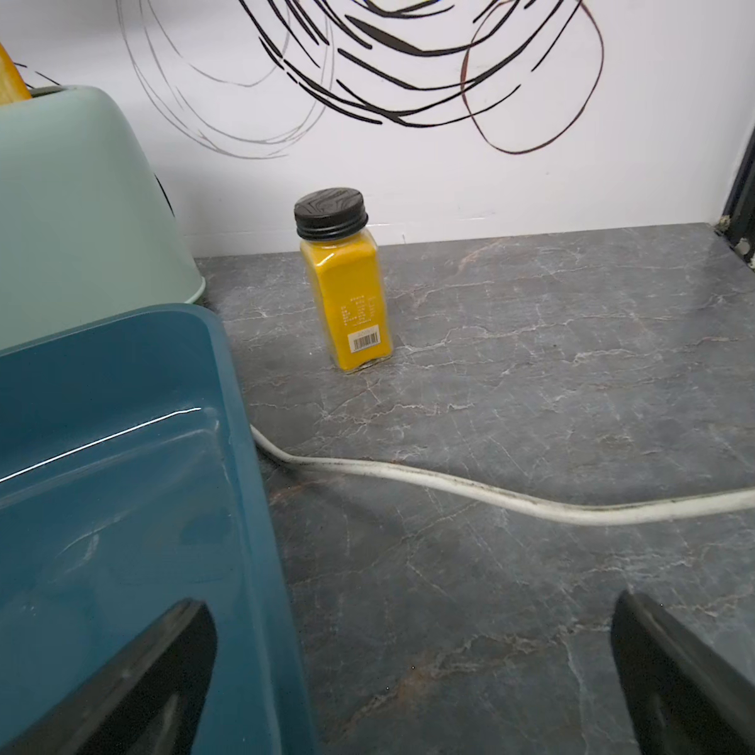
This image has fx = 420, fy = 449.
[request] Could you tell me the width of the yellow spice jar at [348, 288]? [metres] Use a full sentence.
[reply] The estimated width of the yellow spice jar at [348, 288] is 0.043 m.
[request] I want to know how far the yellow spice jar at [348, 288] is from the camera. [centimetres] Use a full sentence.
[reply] Along the camera's viewing axis, the yellow spice jar at [348, 288] is 26.4 cm out.
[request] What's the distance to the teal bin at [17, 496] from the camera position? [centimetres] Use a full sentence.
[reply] In this image, the depth of the teal bin at [17, 496] is roughly 24.7 cm.
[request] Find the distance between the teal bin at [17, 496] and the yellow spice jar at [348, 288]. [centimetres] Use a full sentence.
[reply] The segment joining the teal bin at [17, 496] and the yellow spice jar at [348, 288] has a length of 22.4 cm.
